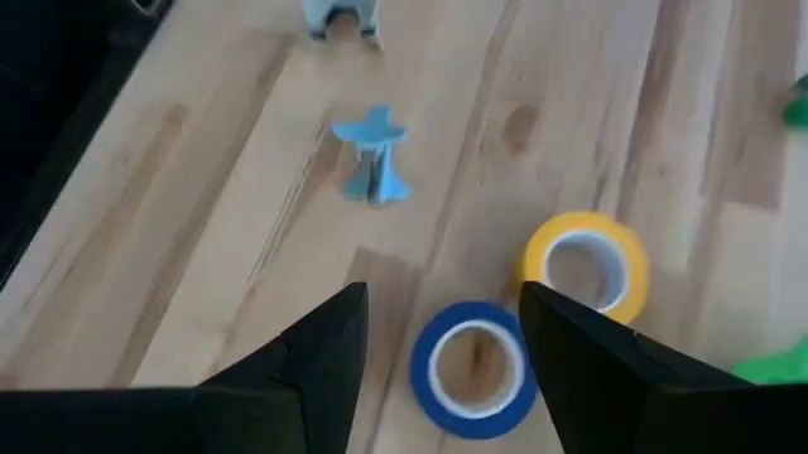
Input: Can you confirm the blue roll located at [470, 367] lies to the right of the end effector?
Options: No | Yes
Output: Yes
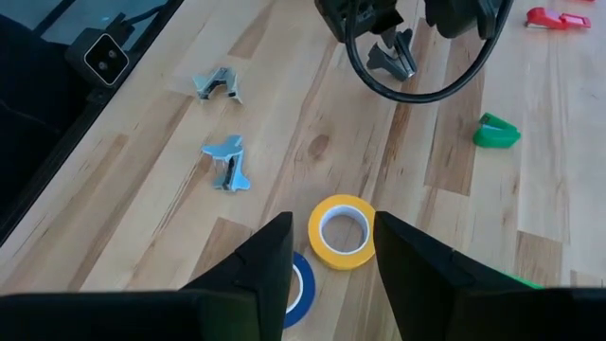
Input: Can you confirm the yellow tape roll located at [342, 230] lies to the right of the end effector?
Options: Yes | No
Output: Yes
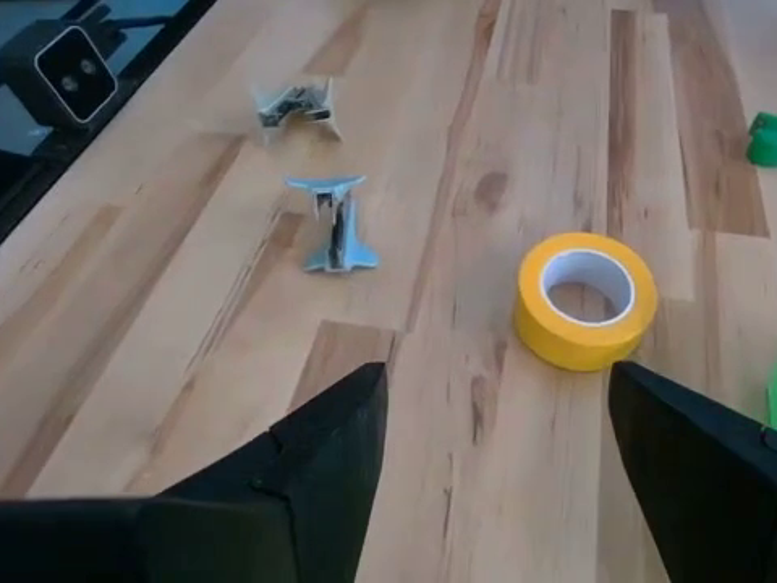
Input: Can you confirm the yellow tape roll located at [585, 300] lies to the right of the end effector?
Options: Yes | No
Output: Yes
